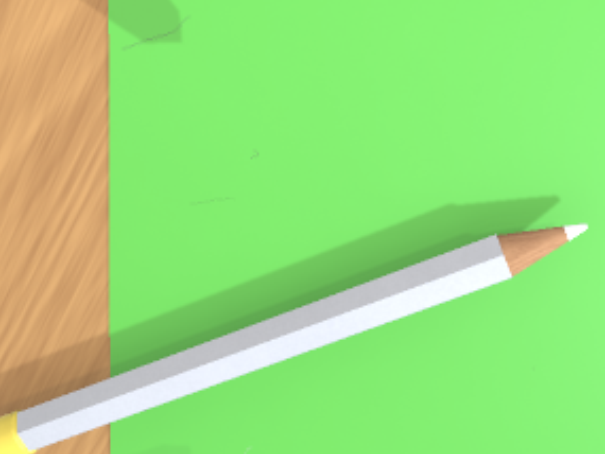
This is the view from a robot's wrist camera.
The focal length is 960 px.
> Find the depth of the pencil near (264, 344).
~18.6 cm
> How far into the scene is the surface at (153, 370), counting from the camera?
~19.3 cm
> Distance of the surface at (593, 262) from the lens?
~18.6 cm
> depth of the surface at (533, 228)
~18.4 cm
> How far does the camera sit from the surface at (448, 247)?
~18.6 cm
> The surface at (586, 117) — depth?
~17.4 cm
> What's the distance to the surface at (68, 315) from the camera position?
~19.7 cm
